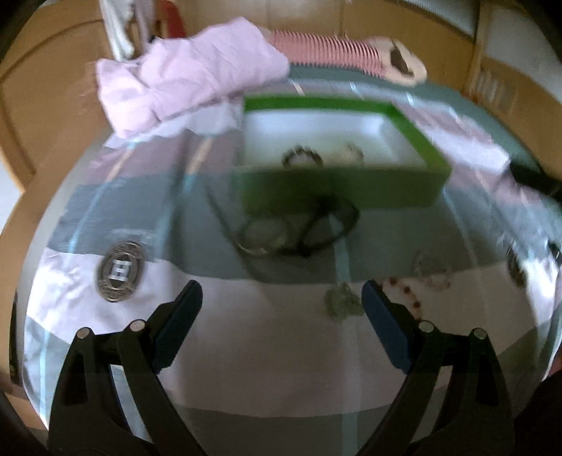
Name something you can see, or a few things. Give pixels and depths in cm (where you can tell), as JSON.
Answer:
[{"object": "dark bead bracelet", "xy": [301, 158]}, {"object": "red bead bracelet", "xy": [405, 290]}, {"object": "green box", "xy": [337, 191], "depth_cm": 23.9}]

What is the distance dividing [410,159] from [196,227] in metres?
0.346

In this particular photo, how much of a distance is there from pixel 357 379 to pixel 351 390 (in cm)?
1.2

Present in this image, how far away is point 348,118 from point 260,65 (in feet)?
1.073

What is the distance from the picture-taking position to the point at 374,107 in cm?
34.6

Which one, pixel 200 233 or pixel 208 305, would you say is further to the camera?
pixel 200 233

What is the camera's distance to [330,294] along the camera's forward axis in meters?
0.201

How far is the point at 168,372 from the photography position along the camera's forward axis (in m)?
0.142

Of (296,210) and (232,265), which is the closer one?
(232,265)

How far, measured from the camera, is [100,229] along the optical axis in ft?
0.777

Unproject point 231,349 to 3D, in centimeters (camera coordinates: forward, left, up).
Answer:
(16.6, 4.5, -11.4)

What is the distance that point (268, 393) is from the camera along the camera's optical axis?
14.2 cm

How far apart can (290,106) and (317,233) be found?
23.9 centimetres

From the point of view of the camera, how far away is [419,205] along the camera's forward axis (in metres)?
0.275

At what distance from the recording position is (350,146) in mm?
255

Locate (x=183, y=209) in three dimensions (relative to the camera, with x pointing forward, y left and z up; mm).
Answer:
(254, 124, 17)

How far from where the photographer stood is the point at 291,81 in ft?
1.902

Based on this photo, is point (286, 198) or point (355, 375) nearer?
point (355, 375)
